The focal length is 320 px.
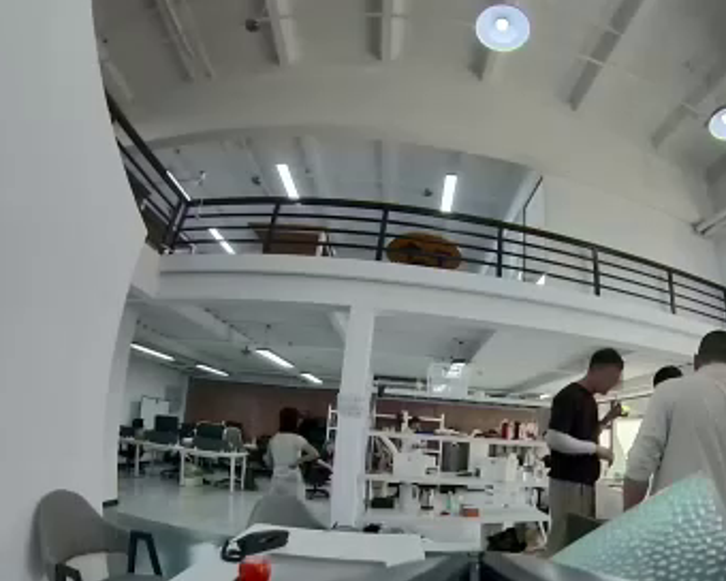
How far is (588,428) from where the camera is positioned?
4.567 feet

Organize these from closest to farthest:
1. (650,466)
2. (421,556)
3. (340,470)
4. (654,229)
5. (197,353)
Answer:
(650,466), (421,556), (340,470), (654,229), (197,353)

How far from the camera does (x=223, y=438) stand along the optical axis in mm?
6054

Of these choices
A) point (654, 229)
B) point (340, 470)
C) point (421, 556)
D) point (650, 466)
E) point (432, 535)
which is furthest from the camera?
point (654, 229)

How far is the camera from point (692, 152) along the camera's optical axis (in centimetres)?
370.6

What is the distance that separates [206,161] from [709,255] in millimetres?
9210

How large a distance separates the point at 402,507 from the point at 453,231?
126.43 inches

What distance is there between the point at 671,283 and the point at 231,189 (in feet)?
26.940

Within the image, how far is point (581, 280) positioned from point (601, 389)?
93.38 inches

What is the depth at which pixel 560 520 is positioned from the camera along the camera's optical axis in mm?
1192

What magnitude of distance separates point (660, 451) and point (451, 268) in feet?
11.219

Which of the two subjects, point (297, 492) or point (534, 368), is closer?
point (297, 492)

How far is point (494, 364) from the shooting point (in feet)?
15.916

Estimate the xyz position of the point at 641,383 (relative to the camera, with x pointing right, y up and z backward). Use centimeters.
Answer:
(480.0, -135.2, -405.9)

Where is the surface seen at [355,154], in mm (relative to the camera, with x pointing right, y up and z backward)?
(-205, 2498, -6220)

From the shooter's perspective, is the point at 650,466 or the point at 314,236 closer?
the point at 650,466

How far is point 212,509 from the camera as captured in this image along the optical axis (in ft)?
13.372

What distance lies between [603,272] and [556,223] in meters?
0.945

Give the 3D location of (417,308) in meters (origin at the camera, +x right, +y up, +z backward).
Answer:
(0.531, -0.170, -3.224)

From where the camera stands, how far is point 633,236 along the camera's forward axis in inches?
146.80

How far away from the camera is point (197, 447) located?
592.3 cm

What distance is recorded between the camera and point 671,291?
314.7 cm
